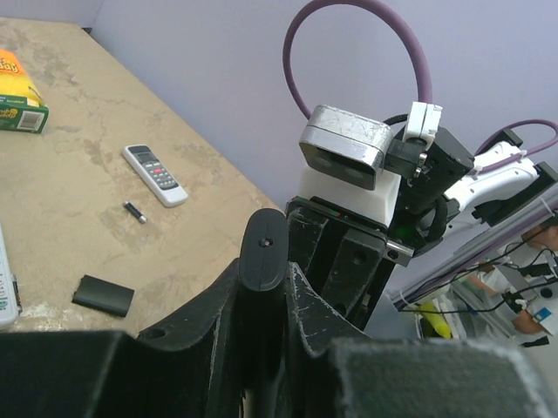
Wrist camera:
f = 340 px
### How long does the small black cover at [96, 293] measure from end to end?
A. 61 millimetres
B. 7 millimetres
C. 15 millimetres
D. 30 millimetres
A

